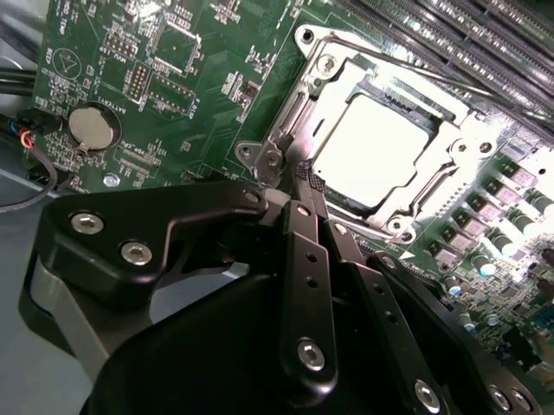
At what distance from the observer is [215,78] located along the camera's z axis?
0.479 ft

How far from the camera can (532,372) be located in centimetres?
18.9

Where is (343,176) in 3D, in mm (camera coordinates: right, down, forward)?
(31, -13, 156)

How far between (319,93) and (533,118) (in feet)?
0.30

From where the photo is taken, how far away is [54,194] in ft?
0.56

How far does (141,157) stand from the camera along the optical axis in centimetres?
16.5

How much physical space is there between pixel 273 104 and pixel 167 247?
0.305ft

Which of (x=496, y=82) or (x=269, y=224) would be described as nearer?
(x=269, y=224)

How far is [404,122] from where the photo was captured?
14.4 centimetres

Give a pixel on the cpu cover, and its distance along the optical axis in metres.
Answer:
(451, 169), 0.156 metres

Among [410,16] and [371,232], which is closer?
[410,16]

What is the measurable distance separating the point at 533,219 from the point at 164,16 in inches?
7.69

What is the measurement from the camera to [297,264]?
8.9 centimetres

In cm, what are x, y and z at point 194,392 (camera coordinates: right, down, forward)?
(-1.4, 3.2, 5.7)

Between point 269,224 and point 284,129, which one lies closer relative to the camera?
point 269,224

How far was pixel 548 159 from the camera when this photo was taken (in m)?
0.16

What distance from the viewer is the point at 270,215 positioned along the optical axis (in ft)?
0.39

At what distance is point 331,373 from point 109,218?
57 mm
